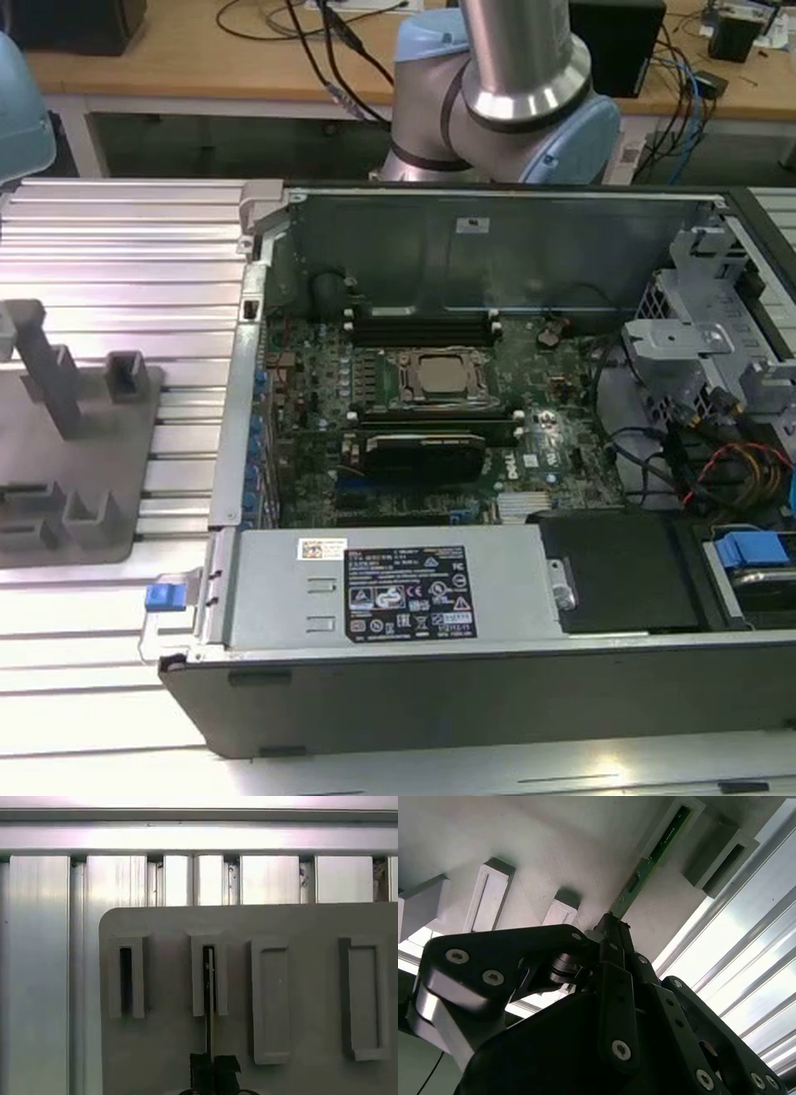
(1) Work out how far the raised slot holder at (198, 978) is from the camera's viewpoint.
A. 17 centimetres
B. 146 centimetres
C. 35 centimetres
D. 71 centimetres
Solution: A
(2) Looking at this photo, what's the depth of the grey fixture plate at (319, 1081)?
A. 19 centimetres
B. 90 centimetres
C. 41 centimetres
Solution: A
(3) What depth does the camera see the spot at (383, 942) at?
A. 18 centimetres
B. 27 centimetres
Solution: A
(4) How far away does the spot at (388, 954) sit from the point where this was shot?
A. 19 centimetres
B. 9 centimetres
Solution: A
